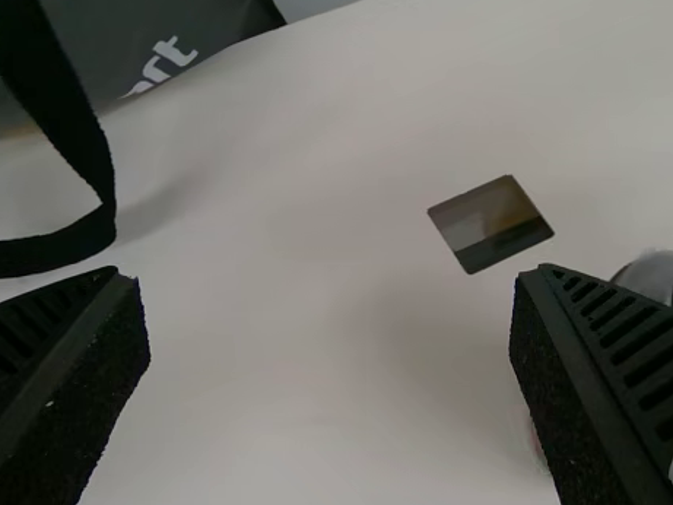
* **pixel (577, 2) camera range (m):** 0.430
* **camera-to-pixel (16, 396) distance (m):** 0.084
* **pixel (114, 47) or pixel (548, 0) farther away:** pixel (548, 0)
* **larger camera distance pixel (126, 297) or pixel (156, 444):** pixel (156, 444)
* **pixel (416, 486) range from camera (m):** 0.279
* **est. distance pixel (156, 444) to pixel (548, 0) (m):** 0.417
